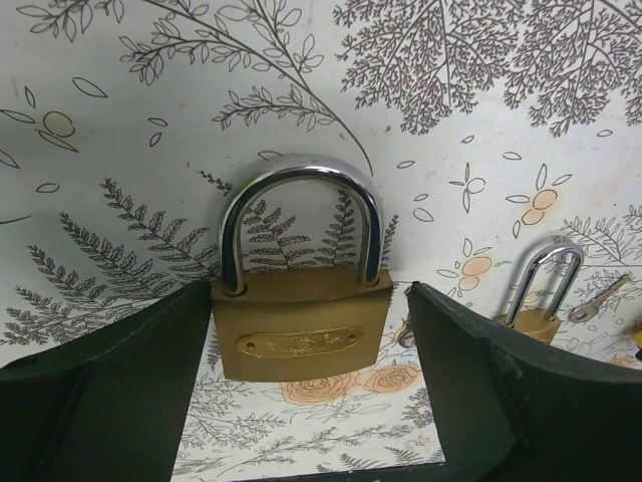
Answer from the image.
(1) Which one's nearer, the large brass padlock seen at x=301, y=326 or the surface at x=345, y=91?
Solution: surface at x=345, y=91
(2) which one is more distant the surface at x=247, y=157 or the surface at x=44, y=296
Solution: surface at x=44, y=296
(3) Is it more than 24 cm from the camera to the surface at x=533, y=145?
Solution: No.
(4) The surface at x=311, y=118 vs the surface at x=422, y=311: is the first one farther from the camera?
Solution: No.
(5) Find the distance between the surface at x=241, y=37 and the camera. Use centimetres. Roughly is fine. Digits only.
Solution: 10
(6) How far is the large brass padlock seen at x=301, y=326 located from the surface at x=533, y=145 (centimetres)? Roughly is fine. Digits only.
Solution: 10
